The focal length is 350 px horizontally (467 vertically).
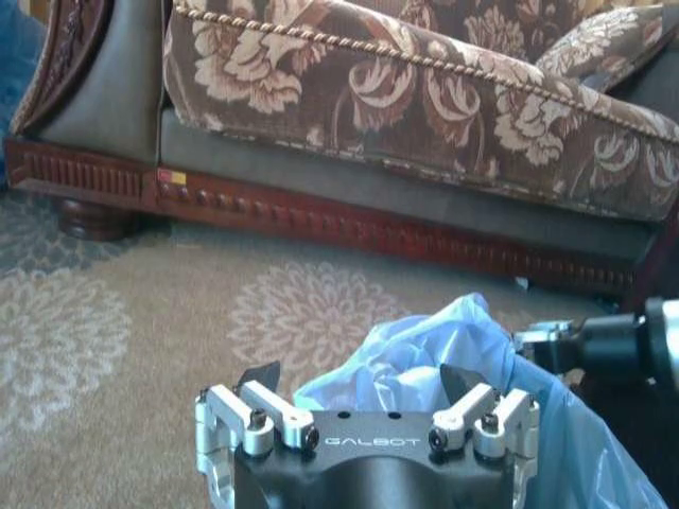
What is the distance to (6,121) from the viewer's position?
809mm

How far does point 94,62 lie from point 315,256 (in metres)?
0.574

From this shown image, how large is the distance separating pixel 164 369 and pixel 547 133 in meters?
0.862

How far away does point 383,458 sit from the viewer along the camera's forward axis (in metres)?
0.119

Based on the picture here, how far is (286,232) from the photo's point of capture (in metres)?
0.824

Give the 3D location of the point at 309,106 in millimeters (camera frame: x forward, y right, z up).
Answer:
(659, -67, 217)

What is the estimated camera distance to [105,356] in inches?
22.08

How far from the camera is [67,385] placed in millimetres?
509

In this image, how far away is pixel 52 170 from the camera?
0.681 meters

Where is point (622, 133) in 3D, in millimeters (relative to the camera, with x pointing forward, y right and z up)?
(828, 670, 227)

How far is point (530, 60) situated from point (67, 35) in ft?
4.844

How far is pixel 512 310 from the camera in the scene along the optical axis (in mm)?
1022

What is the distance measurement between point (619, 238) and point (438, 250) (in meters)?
0.576

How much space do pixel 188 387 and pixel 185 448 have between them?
3.50 inches

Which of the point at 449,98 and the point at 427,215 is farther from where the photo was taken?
the point at 427,215

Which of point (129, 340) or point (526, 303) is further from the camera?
point (526, 303)

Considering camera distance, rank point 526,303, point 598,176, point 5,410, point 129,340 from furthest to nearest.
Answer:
point 526,303 > point 598,176 > point 129,340 > point 5,410

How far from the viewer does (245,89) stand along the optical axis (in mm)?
629

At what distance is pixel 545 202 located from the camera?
83.1 centimetres

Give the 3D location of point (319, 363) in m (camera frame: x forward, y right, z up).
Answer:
(0.671, -0.048, -0.153)

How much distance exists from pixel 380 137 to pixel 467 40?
801 mm

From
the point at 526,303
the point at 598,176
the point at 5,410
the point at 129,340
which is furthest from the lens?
the point at 526,303

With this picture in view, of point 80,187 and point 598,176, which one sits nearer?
point 80,187
